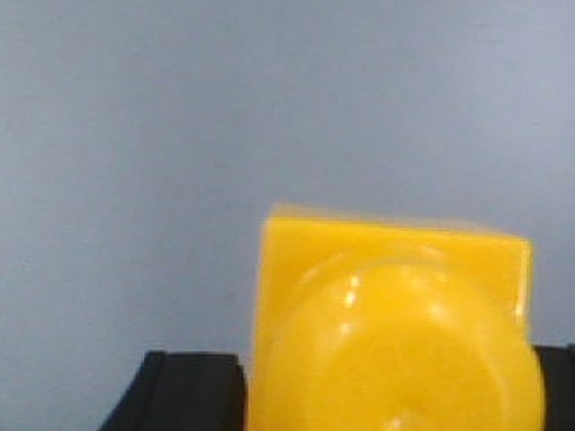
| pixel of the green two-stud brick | not in the image |
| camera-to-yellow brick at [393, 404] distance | 9.5 centimeters |
